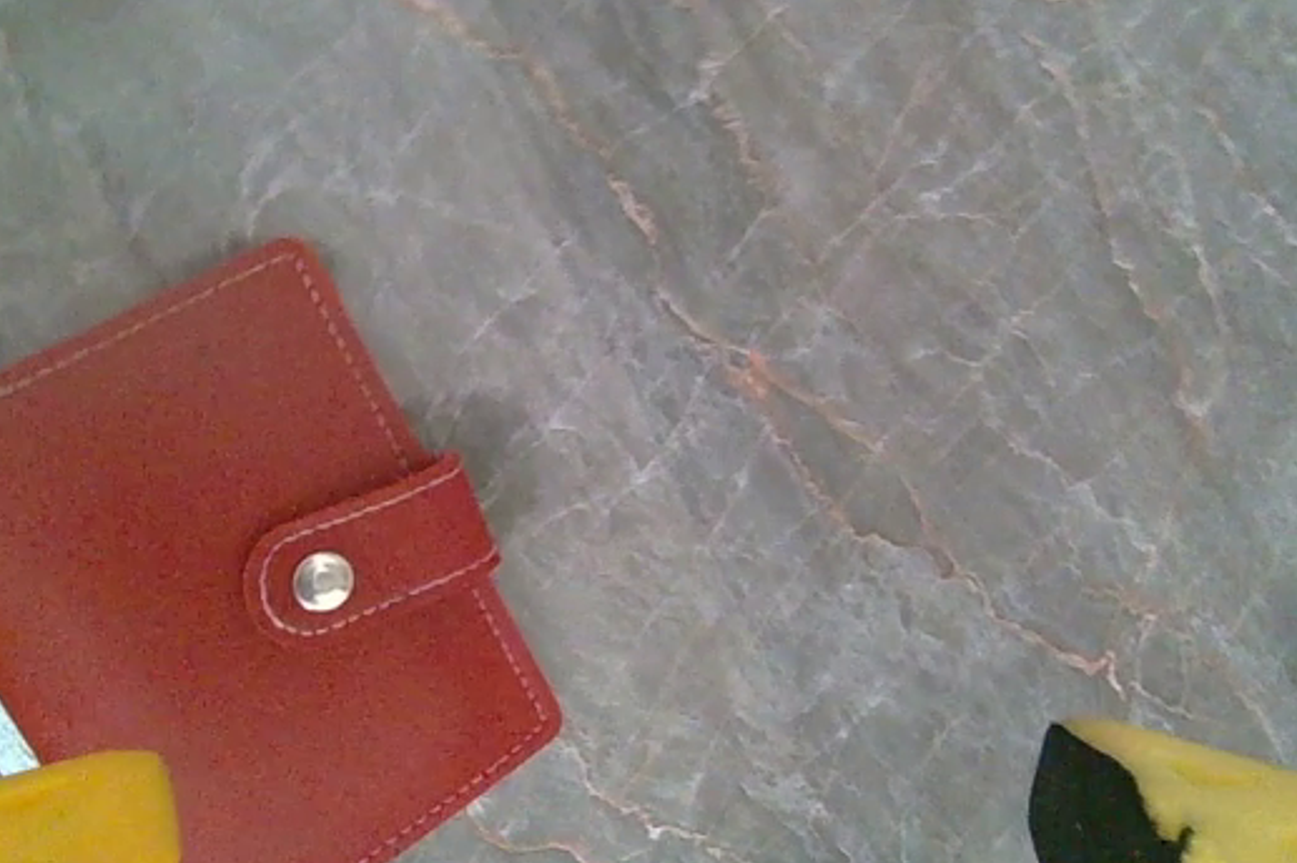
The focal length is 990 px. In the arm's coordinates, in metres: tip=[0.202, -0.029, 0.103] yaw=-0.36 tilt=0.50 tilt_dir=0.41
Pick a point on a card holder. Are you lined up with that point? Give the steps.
Card holder: at (149, 535)
Spot straight below the gripper: (438, 572)
Offset right in the image: about -0.044 m
Offset up in the image: about 0.010 m
Image right, in the arm's axes = (cos(yaw), sin(yaw)) = (cos(-0.36), sin(-0.36)) = (0.936, -0.352)
Image up, in the arm's axes = (-sin(yaw), cos(yaw)) = (0.352, 0.936)
Move = offset right * image right + offset up * image up = -0.044 * (0.936, -0.352) + 0.010 * (0.352, 0.936) = (-0.038, 0.025) m
Goal = tip + move = (0.202, -0.029) + (-0.038, 0.025) = (0.164, -0.004) m
Length of the move = sqrt((-0.038)^2 + 0.025^2) = 0.045 m
Lined up (within 0.02 m)? 0.045 >= 0.02, so no
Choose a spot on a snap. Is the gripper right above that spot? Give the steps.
Snap: at (327, 585)
Spot straight below the gripper: (438, 572)
Offset right in the image: about -0.018 m
Offset up in the image: about 0.001 m
Image right, in the arm's axes = (cos(yaw), sin(yaw)) = (cos(-0.36), sin(-0.36)) = (0.936, -0.352)
Image up, in the arm's axes = (-sin(yaw), cos(yaw)) = (0.352, 0.936)
Move = offset right * image right + offset up * image up = -0.018 * (0.936, -0.352) + 0.001 * (0.352, 0.936) = (-0.016, 0.007) m
Goal = tip + move = (0.202, -0.029) + (-0.016, 0.007) = (0.186, -0.022) m
Length of the move = sqrt((-0.016)^2 + 0.007^2) = 0.017 m
Lined up (within 0.02 m)? 0.017 < 0.02, so yes
